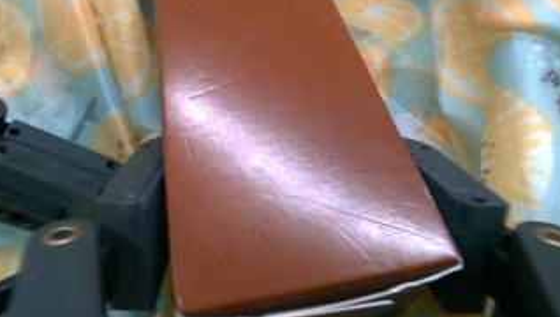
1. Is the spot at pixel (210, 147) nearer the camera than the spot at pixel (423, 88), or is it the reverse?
The spot at pixel (210, 147), by the look of it.
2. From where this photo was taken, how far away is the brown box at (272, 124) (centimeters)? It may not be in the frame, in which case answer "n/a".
Looks like 8.2 centimetres.
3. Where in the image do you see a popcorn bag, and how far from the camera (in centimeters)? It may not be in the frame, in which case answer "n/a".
n/a
